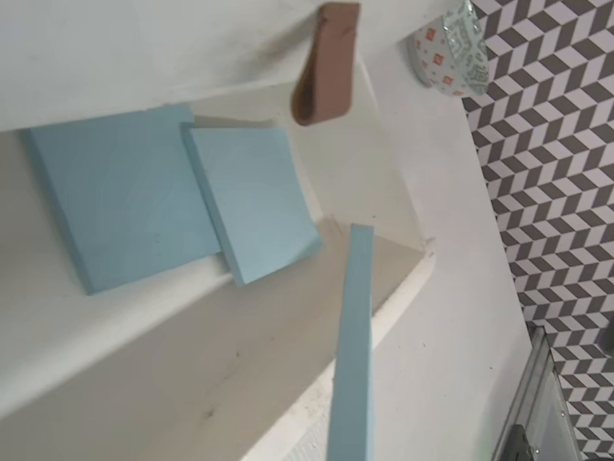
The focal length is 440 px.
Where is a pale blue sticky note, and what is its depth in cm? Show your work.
Location: (112, 163)
Opposite edges: (54, 212), (197, 182)
Span in the image = √((197 − 54)² + (212 − 182)²) = 146 px
Actual span ≈ 7.0 cm
Depth = focal length × actual span ÷ span in the image = 440 × 7.0 ÷ 146 = 21.1 cm
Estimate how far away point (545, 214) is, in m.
0.658
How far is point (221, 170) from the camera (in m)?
0.239
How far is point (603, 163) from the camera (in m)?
0.595
